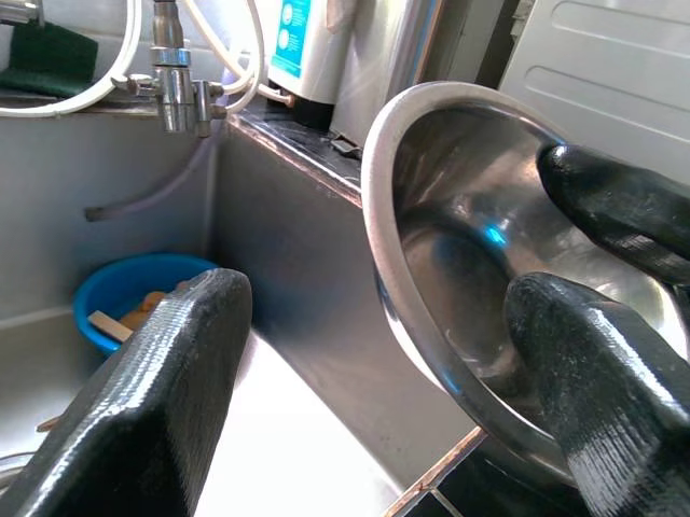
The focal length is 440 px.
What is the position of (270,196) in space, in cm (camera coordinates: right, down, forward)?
(-8.1, -6.0, 43.9)

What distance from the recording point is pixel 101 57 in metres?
0.417

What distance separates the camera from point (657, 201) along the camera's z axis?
132mm

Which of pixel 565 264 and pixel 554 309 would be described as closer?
pixel 554 309

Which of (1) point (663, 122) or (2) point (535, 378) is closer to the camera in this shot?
(2) point (535, 378)

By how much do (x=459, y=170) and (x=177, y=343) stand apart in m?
0.126

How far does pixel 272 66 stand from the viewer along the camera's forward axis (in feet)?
1.676

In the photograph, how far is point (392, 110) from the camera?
0.402 ft

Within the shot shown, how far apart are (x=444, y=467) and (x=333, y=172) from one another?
0.929 feet

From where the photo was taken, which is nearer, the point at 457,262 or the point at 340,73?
the point at 457,262

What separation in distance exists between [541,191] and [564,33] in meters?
0.545

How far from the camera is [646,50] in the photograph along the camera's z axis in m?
0.525

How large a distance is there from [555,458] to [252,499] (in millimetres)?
341

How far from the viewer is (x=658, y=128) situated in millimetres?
531

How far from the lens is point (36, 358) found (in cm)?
42.2

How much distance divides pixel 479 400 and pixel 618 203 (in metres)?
0.091

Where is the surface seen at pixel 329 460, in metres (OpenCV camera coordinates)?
(-0.019, 0.196, 0.406)

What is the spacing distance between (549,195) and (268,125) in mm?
362

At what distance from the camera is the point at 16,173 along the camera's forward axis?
380 millimetres

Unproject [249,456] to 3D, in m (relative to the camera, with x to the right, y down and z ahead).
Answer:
(-0.092, 0.185, 0.392)

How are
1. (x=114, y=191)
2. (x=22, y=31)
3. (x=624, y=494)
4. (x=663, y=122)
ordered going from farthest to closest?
1. (x=663, y=122)
2. (x=114, y=191)
3. (x=22, y=31)
4. (x=624, y=494)

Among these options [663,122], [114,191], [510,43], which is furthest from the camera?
[510,43]

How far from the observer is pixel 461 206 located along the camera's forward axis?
16.8 cm
